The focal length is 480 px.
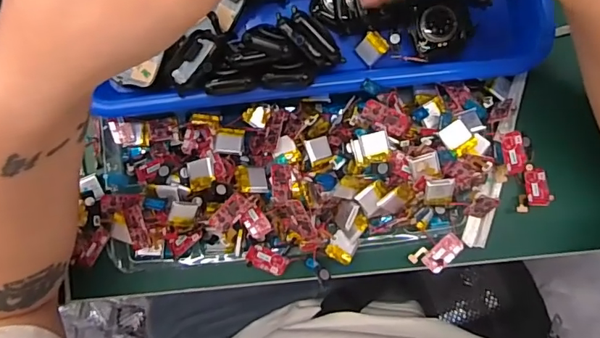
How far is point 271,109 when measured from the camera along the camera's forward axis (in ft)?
1.106

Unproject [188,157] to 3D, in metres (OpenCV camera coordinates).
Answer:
(-0.078, -0.008, 0.336)

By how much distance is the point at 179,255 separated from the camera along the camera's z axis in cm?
34.1

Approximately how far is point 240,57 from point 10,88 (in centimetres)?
16.7

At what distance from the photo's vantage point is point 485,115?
33.4 centimetres

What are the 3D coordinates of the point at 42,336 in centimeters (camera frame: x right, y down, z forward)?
(-14.7, 9.5, 27.4)

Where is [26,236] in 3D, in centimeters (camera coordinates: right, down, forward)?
(-13.6, 3.3, 23.9)

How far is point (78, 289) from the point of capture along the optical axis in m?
0.354

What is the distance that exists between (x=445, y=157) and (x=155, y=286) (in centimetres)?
22.7

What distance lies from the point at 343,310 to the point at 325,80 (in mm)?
230

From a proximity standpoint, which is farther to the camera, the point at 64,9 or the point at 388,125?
the point at 388,125

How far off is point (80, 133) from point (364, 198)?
0.597ft

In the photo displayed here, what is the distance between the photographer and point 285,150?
1.084 feet

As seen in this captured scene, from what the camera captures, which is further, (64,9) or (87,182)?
(87,182)

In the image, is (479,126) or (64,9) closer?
(64,9)

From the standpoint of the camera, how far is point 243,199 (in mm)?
315

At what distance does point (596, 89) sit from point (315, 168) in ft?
0.574

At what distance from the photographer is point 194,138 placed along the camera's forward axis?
0.344 metres

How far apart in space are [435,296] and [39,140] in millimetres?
383

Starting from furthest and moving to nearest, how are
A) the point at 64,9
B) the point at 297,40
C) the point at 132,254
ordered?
the point at 132,254, the point at 297,40, the point at 64,9

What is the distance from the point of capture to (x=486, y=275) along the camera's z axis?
0.464 m

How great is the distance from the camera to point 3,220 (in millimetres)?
216

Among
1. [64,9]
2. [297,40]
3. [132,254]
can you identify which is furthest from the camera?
[132,254]
